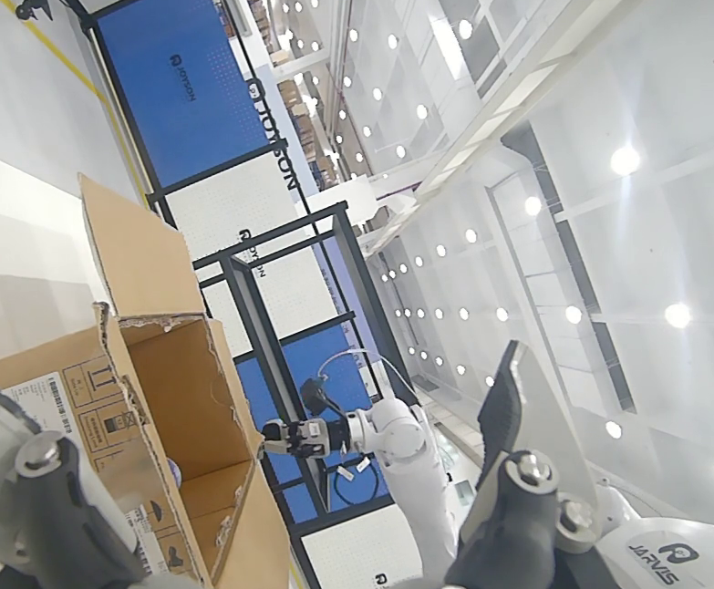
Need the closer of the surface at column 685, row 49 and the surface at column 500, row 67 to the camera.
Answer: the surface at column 685, row 49
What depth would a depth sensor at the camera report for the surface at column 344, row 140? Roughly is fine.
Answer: 6.0 meters
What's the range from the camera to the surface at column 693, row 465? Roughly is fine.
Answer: 4.7 meters
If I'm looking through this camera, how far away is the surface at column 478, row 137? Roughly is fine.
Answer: 5.3 meters
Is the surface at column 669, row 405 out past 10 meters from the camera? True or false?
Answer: false
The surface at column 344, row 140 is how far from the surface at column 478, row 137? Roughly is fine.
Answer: 1.7 meters
